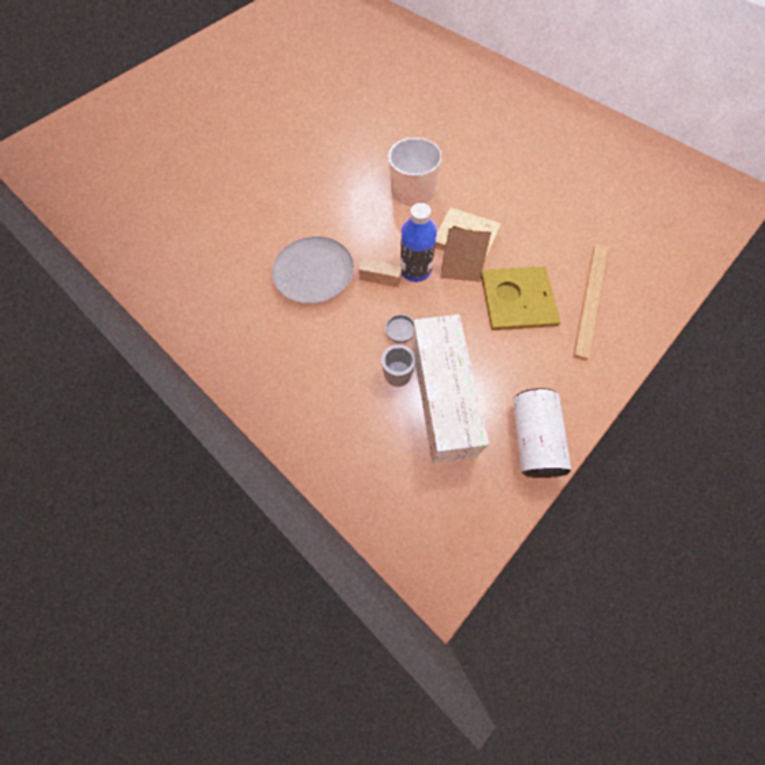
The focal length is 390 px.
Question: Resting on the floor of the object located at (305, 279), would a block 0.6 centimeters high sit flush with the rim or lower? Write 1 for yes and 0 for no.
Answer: 1

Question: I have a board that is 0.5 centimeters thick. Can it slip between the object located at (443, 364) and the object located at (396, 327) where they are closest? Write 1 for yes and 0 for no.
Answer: 1

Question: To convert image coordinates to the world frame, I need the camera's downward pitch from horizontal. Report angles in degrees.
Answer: 68

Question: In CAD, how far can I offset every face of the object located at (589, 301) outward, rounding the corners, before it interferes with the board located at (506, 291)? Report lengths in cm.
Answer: 3.3

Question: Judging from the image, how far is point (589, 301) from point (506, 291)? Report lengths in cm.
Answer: 14.3

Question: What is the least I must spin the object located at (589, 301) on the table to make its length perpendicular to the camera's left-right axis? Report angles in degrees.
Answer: 22

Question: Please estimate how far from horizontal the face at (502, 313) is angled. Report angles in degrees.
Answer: 0

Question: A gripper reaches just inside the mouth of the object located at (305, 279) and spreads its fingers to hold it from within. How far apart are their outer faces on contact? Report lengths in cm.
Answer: 15.1

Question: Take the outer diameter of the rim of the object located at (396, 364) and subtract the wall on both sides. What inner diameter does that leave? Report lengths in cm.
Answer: 4.3

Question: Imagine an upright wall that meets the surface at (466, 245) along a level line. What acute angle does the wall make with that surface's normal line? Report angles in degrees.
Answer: 73

